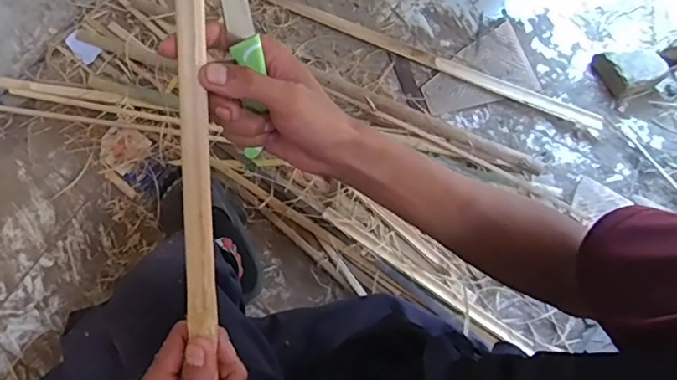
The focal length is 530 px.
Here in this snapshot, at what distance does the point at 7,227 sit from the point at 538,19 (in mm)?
1252

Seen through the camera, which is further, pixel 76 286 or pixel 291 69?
pixel 76 286

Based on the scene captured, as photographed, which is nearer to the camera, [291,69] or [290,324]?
[291,69]

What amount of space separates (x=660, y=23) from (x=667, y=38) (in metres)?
0.067

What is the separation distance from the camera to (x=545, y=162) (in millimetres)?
1152

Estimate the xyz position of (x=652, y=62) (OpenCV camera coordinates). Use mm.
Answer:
(675, -280, 1188)

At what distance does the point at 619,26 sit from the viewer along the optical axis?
1.279 metres

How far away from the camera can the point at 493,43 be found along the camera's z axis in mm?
1218

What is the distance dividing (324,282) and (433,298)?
200 mm

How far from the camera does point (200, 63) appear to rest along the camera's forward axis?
33.7 cm

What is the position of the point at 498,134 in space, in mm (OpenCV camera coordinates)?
(339, -122, 1164)

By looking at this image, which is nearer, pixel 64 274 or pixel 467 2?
pixel 64 274

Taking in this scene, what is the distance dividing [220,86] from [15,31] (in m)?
0.947

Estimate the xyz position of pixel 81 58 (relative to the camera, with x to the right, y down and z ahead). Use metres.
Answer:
(-0.569, -0.291, 1.104)

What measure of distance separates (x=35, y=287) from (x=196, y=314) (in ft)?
2.560

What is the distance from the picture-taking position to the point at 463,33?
1.228 meters

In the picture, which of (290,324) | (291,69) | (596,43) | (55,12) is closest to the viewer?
(291,69)

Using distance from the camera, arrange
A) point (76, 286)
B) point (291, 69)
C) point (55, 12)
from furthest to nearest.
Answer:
point (55, 12), point (76, 286), point (291, 69)

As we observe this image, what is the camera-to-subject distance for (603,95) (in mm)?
1215

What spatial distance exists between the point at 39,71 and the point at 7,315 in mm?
529

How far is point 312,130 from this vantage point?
0.371 meters

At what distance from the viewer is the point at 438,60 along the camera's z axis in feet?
3.868

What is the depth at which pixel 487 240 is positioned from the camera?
467 millimetres
